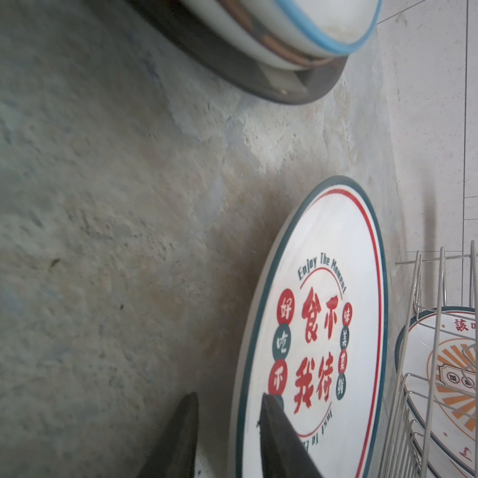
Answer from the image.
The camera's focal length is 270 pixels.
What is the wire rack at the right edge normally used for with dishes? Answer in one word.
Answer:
Holding
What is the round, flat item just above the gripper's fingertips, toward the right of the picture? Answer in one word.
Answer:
Plate
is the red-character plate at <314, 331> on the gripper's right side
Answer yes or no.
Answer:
Yes.
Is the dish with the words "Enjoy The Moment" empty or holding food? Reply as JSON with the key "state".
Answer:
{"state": "empty"}
